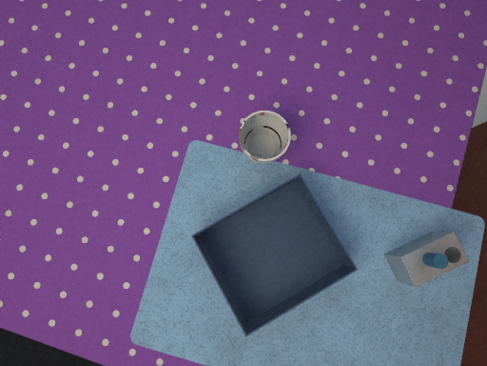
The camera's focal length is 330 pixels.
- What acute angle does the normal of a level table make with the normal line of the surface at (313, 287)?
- 88 degrees
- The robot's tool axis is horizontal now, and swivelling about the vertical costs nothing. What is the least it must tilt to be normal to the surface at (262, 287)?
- 90 degrees
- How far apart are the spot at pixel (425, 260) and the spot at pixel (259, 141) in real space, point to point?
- 260 mm
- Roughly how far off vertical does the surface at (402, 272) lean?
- 1 degree
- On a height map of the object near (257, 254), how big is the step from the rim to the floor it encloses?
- 50 mm
